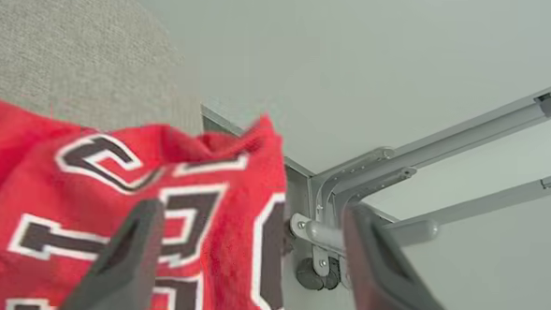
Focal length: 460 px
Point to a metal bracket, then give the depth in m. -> [357, 183], 0.836 metres
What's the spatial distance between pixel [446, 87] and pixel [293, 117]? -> Approx. 0.240 metres.
